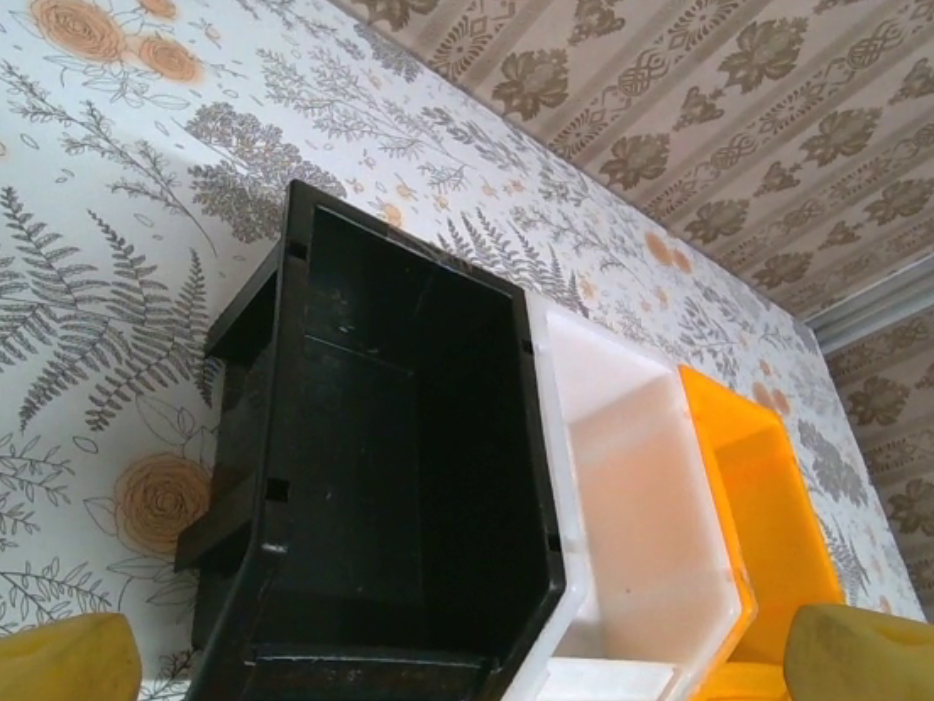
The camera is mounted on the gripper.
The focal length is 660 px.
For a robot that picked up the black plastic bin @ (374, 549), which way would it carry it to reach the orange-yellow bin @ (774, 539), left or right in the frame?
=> Right
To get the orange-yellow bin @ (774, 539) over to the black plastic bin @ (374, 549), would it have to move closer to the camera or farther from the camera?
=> Closer
